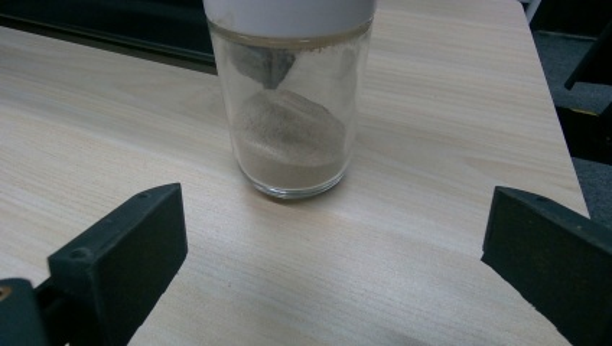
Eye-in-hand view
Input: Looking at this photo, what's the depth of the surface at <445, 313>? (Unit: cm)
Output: 14cm
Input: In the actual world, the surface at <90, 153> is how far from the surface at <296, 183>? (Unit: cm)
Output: 14cm
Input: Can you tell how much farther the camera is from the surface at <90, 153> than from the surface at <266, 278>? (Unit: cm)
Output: 6cm
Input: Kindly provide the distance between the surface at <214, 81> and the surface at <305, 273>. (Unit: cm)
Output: 19cm
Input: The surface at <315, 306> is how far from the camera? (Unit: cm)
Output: 14cm
